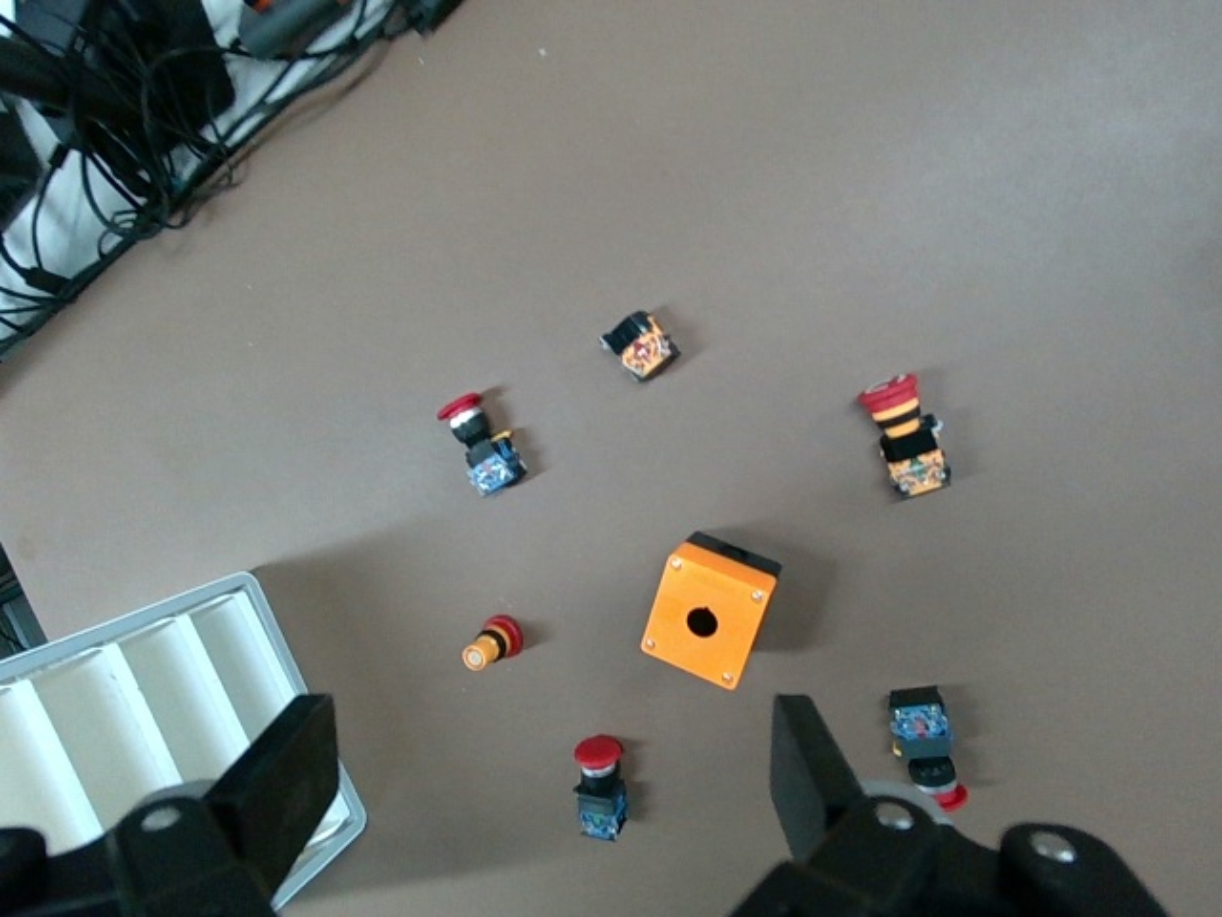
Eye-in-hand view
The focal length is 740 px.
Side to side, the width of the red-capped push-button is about 1.6 in.
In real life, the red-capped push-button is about 3.3 in long.
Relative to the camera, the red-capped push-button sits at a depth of 23.8 in.
